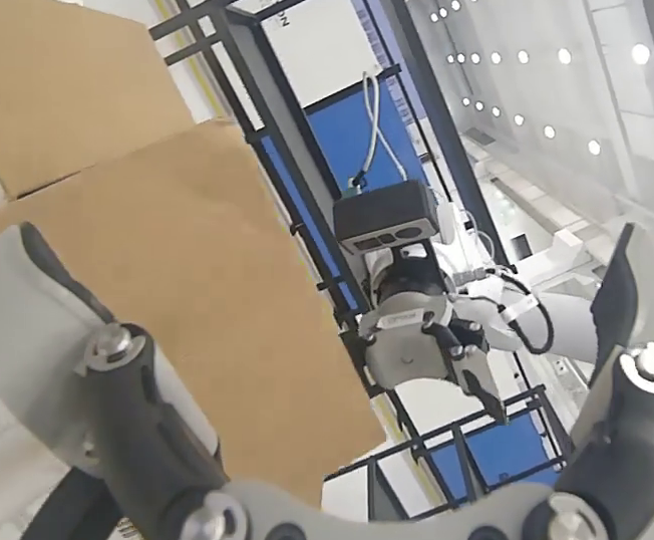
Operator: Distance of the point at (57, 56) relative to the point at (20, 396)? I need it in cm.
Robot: 31.8
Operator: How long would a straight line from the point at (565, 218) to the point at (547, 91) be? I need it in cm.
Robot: 178.7
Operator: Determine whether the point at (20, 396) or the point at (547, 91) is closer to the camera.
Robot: point at (20, 396)
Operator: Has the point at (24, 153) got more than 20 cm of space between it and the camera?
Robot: yes
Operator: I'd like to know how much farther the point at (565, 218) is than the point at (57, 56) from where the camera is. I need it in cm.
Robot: 585.2
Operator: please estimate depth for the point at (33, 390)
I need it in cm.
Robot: 8.5
